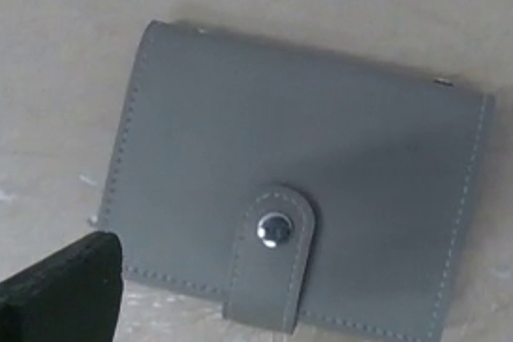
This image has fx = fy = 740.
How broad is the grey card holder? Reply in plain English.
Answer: The physical width of the grey card holder comes out to 10.4 centimeters.
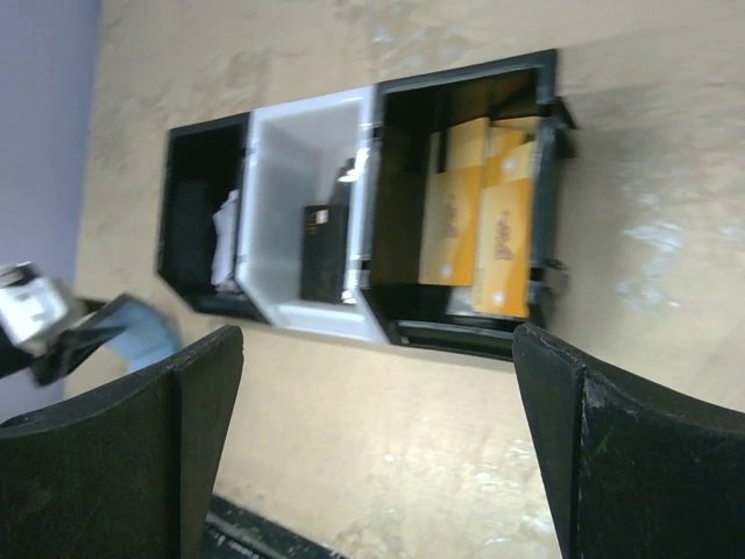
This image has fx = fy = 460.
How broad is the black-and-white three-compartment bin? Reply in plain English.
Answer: The physical width of the black-and-white three-compartment bin comes out to 18.5 centimeters.
